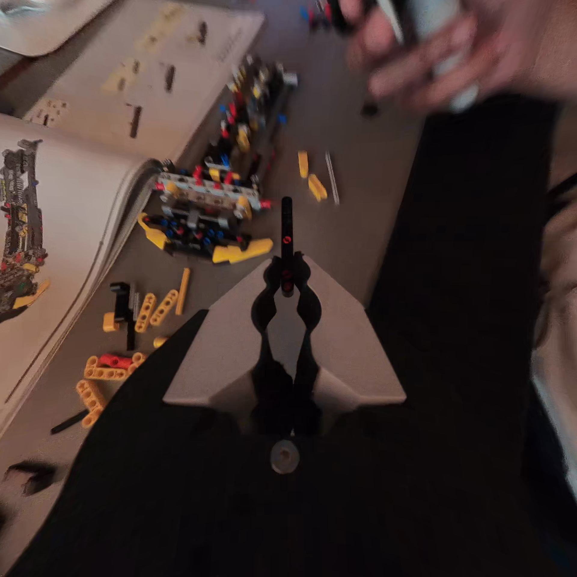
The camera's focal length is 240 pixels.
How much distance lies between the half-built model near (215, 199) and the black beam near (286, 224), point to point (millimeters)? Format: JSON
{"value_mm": 97}
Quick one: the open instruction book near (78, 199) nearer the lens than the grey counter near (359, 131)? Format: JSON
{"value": true}
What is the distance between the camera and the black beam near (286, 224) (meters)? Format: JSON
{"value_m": 0.141}
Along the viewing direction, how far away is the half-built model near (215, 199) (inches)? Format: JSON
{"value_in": 8.1}
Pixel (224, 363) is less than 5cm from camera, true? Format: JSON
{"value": false}
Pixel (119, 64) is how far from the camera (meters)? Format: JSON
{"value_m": 0.290}
